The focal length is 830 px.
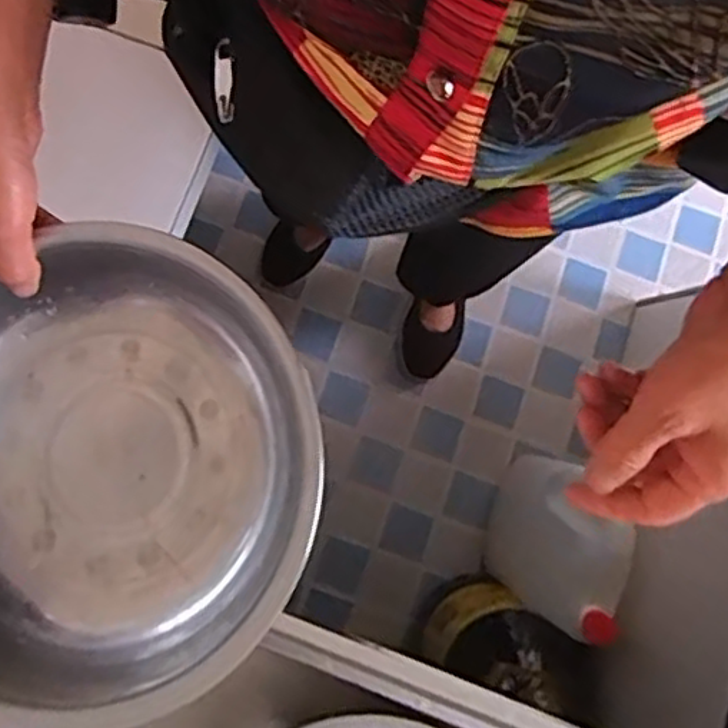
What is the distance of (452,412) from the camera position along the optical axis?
4.290 ft

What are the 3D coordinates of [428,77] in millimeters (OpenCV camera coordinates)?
(24, -105, 292)

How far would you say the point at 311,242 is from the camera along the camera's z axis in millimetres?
1220

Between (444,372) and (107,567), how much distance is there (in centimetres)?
84.7

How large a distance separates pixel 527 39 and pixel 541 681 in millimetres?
877

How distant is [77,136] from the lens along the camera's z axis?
0.649m

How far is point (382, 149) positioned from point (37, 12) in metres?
0.200

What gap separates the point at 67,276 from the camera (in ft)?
1.603

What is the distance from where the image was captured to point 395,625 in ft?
4.255

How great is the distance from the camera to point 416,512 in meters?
1.315

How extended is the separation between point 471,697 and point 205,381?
290mm

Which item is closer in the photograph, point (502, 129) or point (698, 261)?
point (502, 129)

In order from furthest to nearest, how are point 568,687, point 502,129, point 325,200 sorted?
point 568,687 → point 325,200 → point 502,129

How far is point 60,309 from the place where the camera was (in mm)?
494

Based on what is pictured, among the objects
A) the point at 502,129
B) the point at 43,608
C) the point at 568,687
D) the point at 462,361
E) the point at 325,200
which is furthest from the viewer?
the point at 462,361

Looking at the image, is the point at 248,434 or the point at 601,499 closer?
the point at 601,499

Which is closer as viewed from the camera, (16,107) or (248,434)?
(16,107)

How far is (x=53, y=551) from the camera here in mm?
502

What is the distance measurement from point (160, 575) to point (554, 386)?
3.060 ft

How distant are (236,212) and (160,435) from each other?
813mm

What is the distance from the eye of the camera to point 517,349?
1329mm

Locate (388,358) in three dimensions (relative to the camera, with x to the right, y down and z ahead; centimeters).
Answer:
(3.4, -1.7, 129.7)

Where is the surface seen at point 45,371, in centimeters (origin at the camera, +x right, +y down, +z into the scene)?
(-19.6, 0.3, 50.4)
